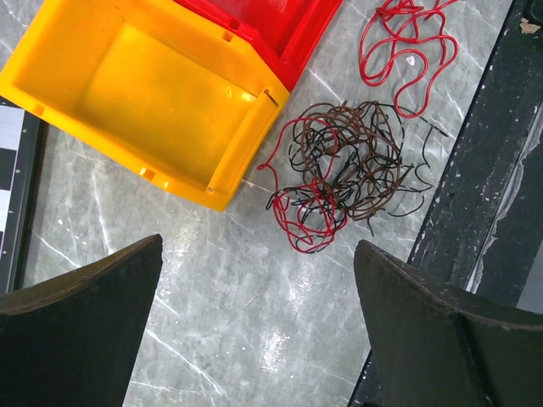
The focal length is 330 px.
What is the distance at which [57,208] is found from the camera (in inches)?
12.05

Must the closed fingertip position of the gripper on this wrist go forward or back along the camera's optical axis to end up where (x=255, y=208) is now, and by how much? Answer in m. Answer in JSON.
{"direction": "forward", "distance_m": 0.168}

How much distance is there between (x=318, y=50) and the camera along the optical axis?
318mm

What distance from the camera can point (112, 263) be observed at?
0.353 feet

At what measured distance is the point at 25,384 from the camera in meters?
0.069

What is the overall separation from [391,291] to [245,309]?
0.236m

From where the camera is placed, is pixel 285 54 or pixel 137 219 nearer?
pixel 285 54

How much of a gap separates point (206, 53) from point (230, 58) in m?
0.030

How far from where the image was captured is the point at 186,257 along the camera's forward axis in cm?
31.4

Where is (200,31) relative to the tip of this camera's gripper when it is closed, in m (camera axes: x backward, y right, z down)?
(-0.087, -0.044, -0.142)

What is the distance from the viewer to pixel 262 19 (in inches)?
12.30

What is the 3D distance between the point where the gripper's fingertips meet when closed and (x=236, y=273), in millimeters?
176

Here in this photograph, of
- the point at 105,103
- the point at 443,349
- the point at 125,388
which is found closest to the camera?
the point at 443,349

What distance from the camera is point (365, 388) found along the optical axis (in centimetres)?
32.5

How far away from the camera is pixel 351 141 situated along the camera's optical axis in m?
0.318

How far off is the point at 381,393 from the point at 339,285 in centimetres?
11.7

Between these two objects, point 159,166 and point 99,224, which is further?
point 99,224

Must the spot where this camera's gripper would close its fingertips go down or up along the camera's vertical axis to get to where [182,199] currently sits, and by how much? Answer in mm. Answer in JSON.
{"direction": "up", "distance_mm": 23}

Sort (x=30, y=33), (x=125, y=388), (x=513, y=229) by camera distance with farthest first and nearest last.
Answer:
(x=513, y=229)
(x=30, y=33)
(x=125, y=388)

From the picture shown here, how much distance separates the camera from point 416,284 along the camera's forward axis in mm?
92

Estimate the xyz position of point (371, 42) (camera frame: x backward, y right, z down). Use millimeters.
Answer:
(-320, 98, -158)

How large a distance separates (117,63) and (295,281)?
0.264m

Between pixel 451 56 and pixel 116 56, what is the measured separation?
0.322 m

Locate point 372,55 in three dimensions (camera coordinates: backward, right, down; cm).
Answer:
(-32.1, 9.9, -14.6)

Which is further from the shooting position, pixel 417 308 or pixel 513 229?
pixel 513 229

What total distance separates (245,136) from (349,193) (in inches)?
4.45

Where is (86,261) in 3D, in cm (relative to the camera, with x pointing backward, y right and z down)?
(-30.9, -17.2, 5.2)
